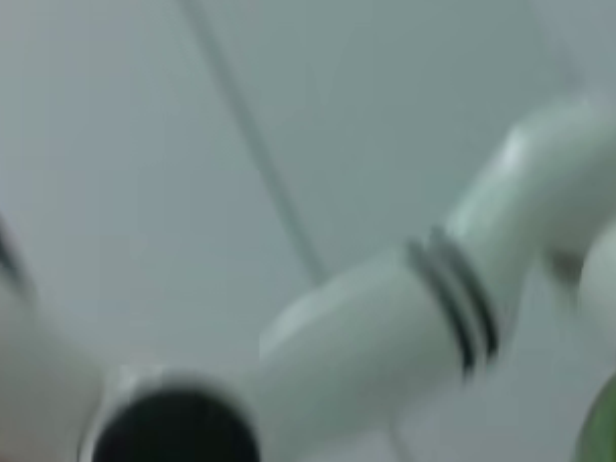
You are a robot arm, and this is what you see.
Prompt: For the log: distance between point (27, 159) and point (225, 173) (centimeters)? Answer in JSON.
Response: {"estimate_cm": 17.1}

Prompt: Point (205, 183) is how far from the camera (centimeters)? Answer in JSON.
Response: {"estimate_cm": 107.3}

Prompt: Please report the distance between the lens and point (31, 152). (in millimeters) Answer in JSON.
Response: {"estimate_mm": 1083}

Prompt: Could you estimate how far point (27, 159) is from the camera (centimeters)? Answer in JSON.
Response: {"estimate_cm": 108.4}

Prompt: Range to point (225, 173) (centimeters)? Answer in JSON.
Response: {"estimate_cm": 107.0}

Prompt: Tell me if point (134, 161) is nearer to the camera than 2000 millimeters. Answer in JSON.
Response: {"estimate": true}

